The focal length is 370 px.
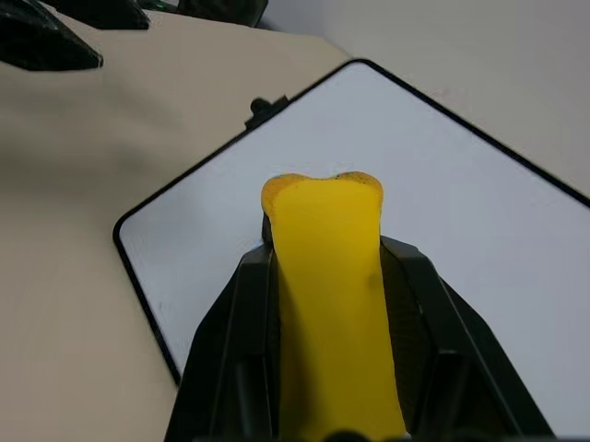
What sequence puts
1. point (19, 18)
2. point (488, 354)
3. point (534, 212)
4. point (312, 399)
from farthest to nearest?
point (534, 212)
point (19, 18)
point (312, 399)
point (488, 354)

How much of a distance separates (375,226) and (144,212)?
0.17 m

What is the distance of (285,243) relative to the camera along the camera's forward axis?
0.305 feet

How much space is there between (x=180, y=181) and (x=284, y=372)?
0.17 metres

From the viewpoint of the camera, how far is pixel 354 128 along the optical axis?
221 mm

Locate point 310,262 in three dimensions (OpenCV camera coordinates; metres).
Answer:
(0.005, 0.011, 0.092)

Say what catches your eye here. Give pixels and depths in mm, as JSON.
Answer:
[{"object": "eraser", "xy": [333, 303], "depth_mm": 88}]

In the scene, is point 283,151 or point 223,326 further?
point 283,151

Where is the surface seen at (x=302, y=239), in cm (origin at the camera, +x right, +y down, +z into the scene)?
(0.3, 0.5, 9.3)

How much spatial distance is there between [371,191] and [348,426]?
0.190 ft

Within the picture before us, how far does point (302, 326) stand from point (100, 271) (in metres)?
0.16

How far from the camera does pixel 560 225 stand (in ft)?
0.55

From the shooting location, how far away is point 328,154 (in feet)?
0.71

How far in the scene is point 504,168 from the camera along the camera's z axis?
18.7 cm

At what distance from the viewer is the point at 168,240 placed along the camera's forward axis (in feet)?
0.70

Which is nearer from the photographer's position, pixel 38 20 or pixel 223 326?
pixel 223 326

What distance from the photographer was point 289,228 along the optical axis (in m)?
0.09

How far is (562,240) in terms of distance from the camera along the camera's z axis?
164 millimetres
